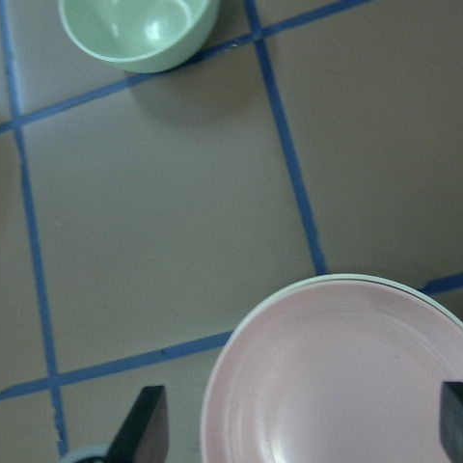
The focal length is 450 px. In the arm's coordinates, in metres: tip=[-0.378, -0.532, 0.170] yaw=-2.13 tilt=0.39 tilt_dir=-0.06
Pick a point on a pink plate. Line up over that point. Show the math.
Pink plate: at (331, 373)
Spot straight below the gripper: (332, 364)
Gap right in the image ≈ -0.002 m
Gap up in the image ≈ -0.007 m
Image right, in the arm's axes = (cos(yaw), sin(yaw)) = (cos(-2.13), sin(-2.13)) = (-0.531, -0.848)
Image up, in the arm's axes = (-sin(yaw), cos(yaw)) = (0.848, -0.531)
Move = gap right × image right + gap up × image up = -0.002 × (-0.531, -0.848) + (-0.007) × (0.848, -0.531) = (-0.005, 0.005) m
Goal = tip + move = (-0.378, -0.532) + (-0.005, 0.005) = (-0.383, -0.527) m
Distance to move = √((-0.005)² + 0.005²) = 0.007 m
Lined up before moving (within 0.02 m)? 0.007 < 0.02, so yes
